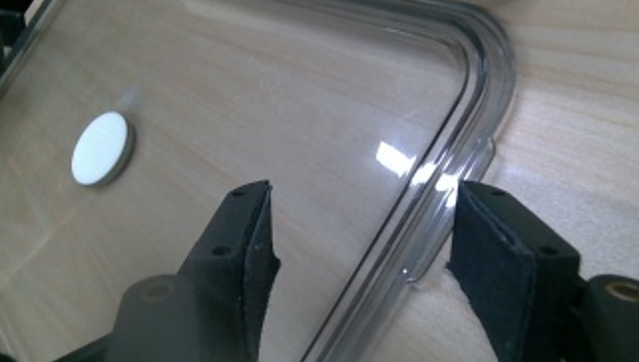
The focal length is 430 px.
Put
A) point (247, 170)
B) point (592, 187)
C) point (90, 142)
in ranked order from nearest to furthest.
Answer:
point (592, 187) < point (247, 170) < point (90, 142)

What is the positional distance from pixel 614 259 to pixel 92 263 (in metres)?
0.178

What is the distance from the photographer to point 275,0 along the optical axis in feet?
0.579

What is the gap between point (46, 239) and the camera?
0.199m

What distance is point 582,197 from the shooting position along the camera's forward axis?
0.098 metres

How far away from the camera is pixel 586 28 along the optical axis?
112mm

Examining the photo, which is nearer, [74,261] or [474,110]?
[474,110]

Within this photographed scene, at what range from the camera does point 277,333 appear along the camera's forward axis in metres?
0.124

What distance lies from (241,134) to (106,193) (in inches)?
2.89

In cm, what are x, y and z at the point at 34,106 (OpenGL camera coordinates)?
(-16.6, 4.3, -25.3)

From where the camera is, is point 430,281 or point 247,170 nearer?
point 430,281

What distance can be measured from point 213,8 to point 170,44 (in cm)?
2.7

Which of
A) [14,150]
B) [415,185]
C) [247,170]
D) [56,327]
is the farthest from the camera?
[14,150]

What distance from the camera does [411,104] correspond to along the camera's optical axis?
0.421ft

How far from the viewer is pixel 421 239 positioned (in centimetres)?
11.3

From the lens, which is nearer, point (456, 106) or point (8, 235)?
point (456, 106)

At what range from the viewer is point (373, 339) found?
0.360 feet

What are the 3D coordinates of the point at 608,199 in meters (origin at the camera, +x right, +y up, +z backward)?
(0.065, -0.004, -0.096)

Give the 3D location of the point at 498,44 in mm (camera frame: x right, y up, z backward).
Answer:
(50, 38, -120)

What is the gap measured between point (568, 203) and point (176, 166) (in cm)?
13.6

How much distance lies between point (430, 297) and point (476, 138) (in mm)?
44

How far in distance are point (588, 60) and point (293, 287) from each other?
0.100 metres

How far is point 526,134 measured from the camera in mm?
110
